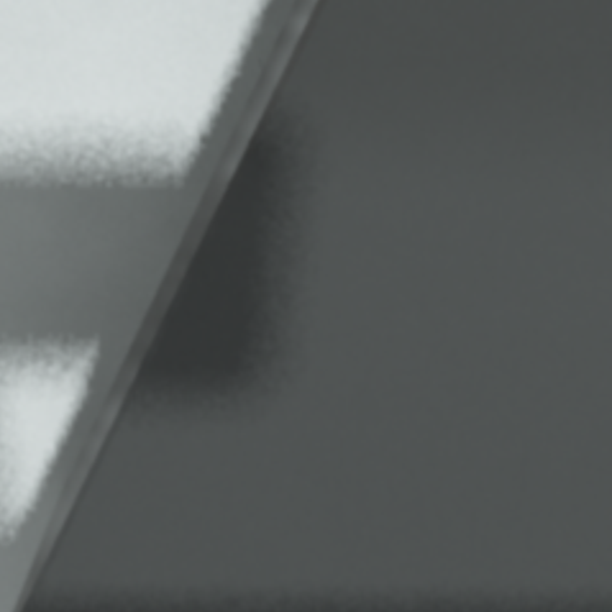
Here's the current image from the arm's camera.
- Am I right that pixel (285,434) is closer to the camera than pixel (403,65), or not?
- no
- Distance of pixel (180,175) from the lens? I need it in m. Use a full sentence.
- The depth at pixel (180,175) is 0.182m.
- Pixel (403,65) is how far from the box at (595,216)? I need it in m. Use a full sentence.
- In the real scene, the box at (595,216) and pixel (403,65) are separated by 0.025m, point to point.
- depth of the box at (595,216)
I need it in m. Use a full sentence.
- The range from the camera to the box at (595,216) is 0.130m.
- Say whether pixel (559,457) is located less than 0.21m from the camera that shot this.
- yes
